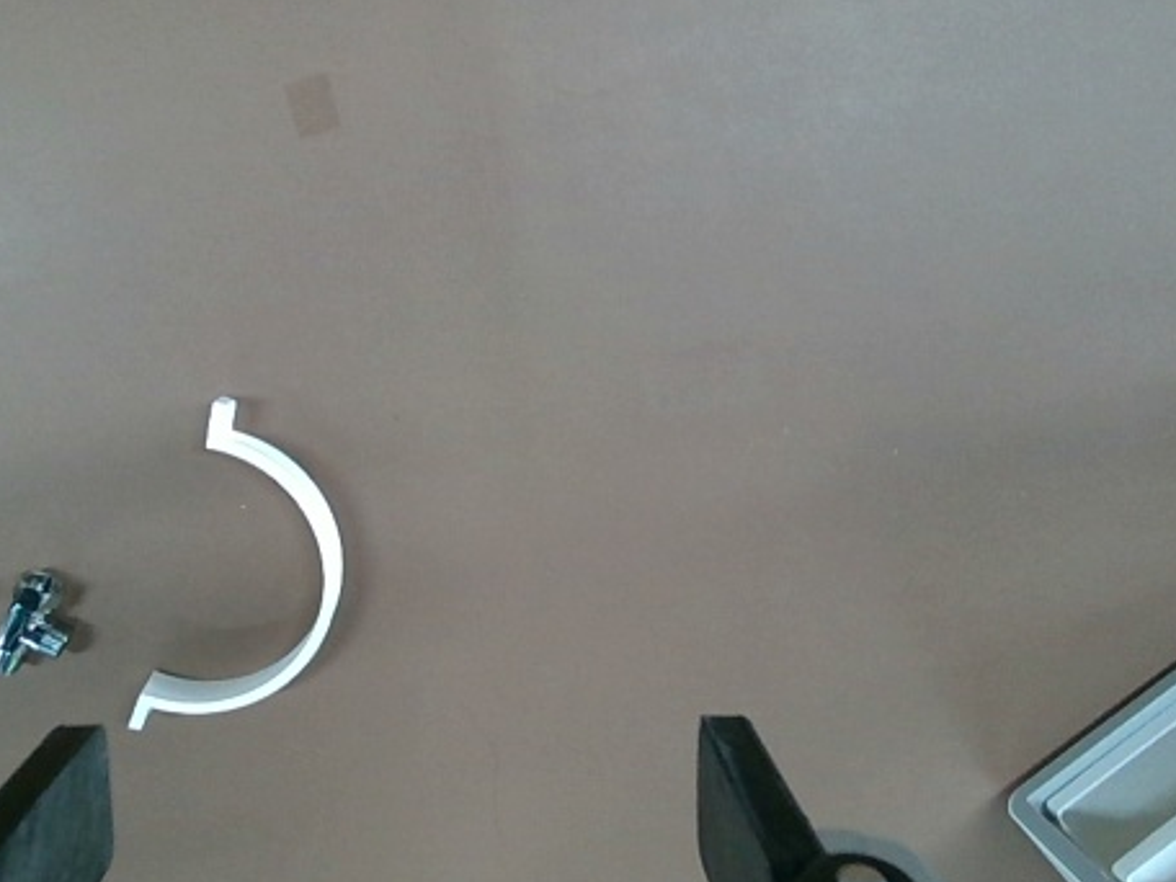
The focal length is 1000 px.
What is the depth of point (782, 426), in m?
0.559
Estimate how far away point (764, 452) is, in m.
0.561
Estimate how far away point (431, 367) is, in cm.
55.6
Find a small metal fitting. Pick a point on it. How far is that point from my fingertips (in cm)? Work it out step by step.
Where the fingertips would meet: pixel (409, 744), depth ≈ 16.4 cm
Small metal fitting: pixel (32, 627), depth ≈ 55.7 cm
Ahead = object depth - fingertip depth = 55.7 - 16.4 = 39.3 cm
Right of the fingertips ≈ -23.6 cm
Down from the fingertips ≈ 8.4 cm
Distance = √(ahead² + right² + down²) = √(39.3² + (-23.6)² + 8.4²) = 46.6 cm
